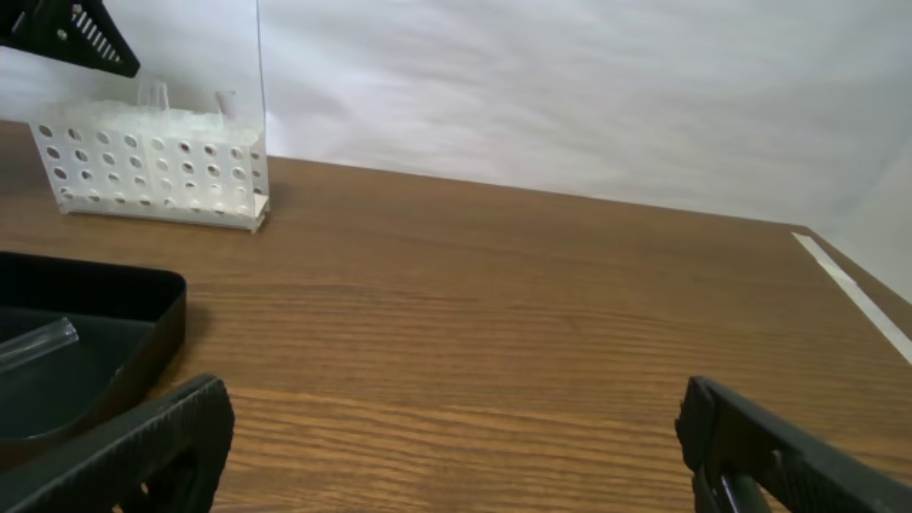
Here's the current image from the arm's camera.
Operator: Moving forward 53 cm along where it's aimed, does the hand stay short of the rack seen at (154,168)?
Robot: No.
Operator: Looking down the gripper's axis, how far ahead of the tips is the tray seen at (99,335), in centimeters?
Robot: ~14.8 cm.
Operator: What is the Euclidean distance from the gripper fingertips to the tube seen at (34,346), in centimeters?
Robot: ~32.8 cm.
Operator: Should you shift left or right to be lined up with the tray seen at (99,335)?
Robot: Left.
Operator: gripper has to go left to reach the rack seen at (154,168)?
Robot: Yes.
